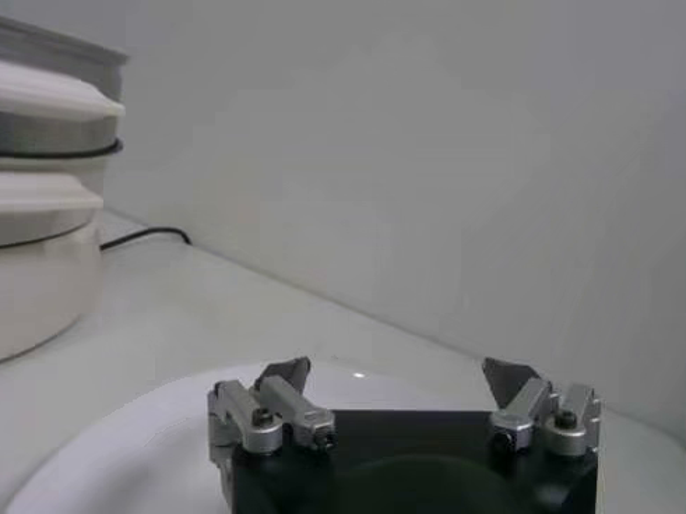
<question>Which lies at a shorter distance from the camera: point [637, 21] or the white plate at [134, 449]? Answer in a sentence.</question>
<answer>The white plate at [134, 449] is in front.</answer>
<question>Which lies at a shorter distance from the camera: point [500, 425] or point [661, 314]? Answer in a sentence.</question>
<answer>Point [500, 425] is in front.</answer>
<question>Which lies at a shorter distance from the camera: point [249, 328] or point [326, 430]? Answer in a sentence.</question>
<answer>Point [326, 430] is in front.</answer>
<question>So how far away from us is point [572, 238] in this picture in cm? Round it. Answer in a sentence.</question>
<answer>It's 46 centimeters away.</answer>
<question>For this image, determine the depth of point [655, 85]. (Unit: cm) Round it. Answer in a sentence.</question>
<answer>It's about 40 centimeters away.</answer>
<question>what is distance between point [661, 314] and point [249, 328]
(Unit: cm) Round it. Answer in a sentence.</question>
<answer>It comes to 42 centimeters.</answer>
